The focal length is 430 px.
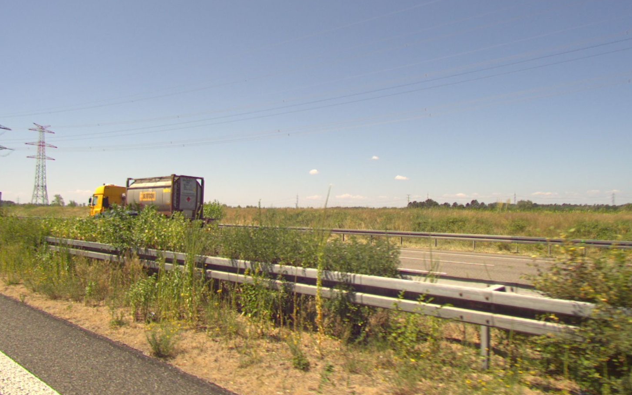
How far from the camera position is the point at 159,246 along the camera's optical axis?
7.41m

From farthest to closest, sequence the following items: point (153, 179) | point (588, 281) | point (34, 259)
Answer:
point (153, 179) → point (34, 259) → point (588, 281)

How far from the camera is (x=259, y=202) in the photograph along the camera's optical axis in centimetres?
563

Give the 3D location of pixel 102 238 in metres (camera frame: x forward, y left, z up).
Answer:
(8.26, 4.17, -0.78)

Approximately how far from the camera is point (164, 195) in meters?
28.3

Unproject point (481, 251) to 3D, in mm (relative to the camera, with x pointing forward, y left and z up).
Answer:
(21441, -7996, -2562)

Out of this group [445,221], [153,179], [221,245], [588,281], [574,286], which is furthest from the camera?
[153,179]

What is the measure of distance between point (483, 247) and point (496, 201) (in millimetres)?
4501

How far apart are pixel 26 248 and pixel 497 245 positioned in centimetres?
2103

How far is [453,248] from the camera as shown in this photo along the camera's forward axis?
79.0 feet

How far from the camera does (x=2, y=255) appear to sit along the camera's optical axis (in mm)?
9444

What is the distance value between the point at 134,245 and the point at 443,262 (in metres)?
5.29

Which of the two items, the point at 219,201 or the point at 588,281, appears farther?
the point at 219,201

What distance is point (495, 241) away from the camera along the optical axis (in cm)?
2105

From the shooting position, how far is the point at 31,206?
76.7 meters

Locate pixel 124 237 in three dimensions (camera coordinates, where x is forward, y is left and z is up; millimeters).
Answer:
(6986, 3156, -639)

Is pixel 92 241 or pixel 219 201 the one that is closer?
pixel 92 241

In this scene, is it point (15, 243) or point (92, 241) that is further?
point (15, 243)

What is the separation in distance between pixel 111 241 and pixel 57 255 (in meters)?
2.74

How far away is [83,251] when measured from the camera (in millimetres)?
8642

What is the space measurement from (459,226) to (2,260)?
22588mm

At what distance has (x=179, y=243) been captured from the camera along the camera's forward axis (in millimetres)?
7208

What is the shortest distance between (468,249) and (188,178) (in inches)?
682
